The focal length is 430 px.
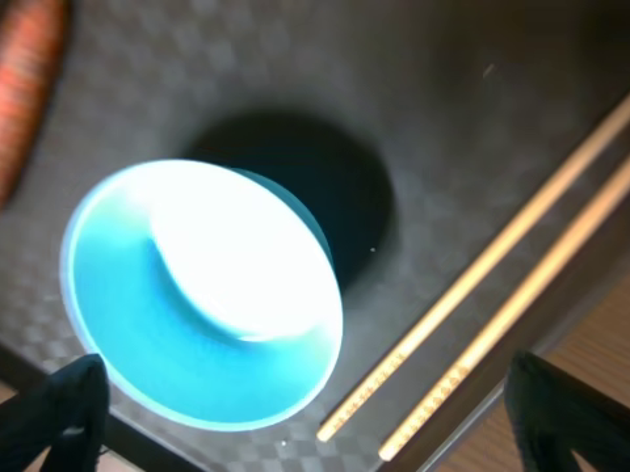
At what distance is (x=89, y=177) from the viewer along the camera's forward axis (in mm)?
212

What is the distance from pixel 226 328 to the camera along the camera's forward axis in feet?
0.737

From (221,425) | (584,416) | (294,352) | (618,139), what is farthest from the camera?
(294,352)

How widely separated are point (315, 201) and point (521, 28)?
0.342ft

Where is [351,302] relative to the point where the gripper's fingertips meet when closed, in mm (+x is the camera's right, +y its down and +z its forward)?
(19, -2, 112)

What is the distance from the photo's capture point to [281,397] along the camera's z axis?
181 mm

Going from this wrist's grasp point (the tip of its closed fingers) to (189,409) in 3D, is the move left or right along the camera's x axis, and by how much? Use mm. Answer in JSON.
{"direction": "left", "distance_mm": 55}

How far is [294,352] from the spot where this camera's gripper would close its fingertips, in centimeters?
11.2

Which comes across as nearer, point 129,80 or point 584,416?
point 584,416

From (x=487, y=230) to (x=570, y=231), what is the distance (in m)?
0.032

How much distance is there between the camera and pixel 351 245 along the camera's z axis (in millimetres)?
197

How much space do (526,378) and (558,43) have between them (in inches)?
5.19

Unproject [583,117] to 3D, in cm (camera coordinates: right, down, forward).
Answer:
(10.2, -4.5, 16.2)

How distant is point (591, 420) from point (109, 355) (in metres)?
0.185

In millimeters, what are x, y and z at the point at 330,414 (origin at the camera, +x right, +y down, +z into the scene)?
(8, 96, 229)

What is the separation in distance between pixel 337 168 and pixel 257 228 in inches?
1.90

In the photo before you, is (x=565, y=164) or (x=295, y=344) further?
(x=295, y=344)

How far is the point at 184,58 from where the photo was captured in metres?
0.184

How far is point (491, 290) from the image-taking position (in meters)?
0.190

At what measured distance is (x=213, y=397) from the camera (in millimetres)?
195

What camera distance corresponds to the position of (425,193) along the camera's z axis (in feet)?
0.599

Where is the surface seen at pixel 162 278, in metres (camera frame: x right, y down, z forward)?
(-0.079, 0.022, 0.220)

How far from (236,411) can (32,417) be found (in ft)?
0.426

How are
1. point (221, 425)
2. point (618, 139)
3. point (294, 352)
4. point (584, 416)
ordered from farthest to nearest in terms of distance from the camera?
point (294, 352) > point (221, 425) > point (618, 139) > point (584, 416)

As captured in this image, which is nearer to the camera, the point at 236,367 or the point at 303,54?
the point at 303,54

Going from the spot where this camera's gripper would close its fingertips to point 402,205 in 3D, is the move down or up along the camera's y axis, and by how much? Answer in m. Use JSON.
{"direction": "up", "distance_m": 0.048}

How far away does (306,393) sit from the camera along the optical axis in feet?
0.548
